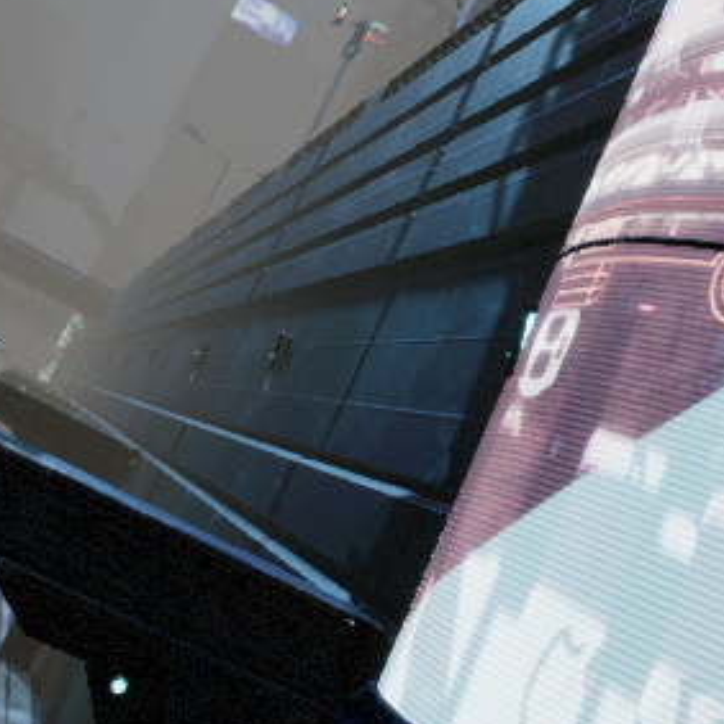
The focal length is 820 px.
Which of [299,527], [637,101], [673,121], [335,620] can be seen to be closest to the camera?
[673,121]

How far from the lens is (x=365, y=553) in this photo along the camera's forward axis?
22.6 feet

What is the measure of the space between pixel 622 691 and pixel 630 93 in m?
4.50

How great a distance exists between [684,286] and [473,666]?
2.70m

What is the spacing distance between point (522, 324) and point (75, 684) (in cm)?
1074

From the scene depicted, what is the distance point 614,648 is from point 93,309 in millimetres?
49418

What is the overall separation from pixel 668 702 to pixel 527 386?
2.77m

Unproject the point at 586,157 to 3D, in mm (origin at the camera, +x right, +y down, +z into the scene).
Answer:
(1719, -1660, 6861)

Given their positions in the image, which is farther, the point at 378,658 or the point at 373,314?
the point at 373,314

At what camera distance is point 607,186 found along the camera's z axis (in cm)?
640

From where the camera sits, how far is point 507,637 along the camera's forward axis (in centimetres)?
505

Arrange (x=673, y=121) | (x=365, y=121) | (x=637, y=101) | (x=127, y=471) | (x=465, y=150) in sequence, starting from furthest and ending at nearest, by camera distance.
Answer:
(x=127, y=471) > (x=365, y=121) > (x=465, y=150) > (x=637, y=101) > (x=673, y=121)

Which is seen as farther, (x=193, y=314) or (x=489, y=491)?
(x=193, y=314)

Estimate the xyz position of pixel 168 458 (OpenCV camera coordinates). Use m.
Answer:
(-3.62, 1.72, 14.84)

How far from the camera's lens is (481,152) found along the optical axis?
879 centimetres

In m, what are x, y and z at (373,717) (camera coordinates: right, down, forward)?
(0.01, 1.35, 3.36)

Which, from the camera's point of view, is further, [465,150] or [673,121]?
[465,150]

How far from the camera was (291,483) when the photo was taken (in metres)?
8.96

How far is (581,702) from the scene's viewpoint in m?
4.41

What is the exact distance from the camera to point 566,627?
4.72 meters

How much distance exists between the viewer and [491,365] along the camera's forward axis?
704cm

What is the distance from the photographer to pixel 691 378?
202 inches

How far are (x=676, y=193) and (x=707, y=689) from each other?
313cm
